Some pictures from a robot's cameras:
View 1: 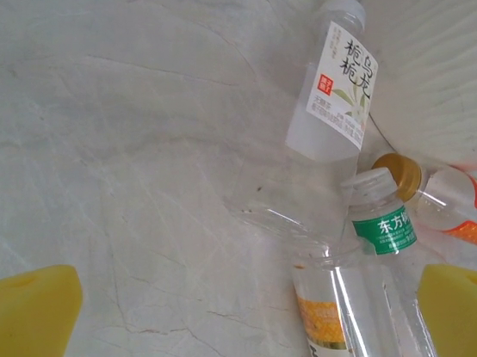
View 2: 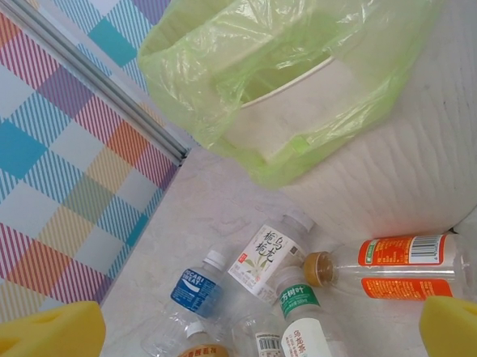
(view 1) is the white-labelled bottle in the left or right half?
right

